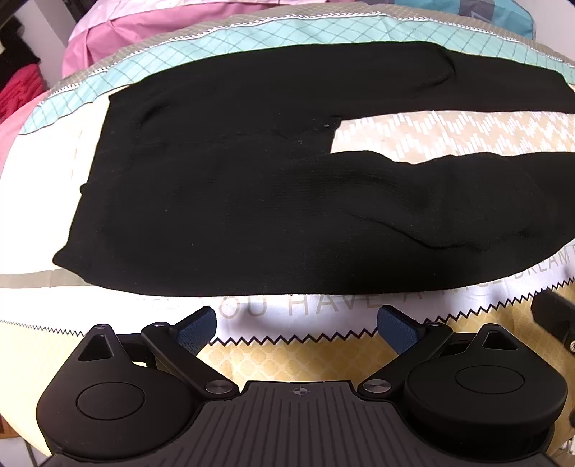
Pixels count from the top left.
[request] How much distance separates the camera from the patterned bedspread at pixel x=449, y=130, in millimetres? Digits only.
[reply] 224
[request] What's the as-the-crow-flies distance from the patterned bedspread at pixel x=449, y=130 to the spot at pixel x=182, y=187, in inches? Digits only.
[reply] 10.4
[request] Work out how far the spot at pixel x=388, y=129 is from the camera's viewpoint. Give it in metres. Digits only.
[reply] 0.232
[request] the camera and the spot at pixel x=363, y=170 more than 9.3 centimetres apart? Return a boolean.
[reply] true
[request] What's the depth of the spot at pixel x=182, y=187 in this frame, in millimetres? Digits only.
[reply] 222
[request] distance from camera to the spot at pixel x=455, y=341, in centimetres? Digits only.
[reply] 8.3
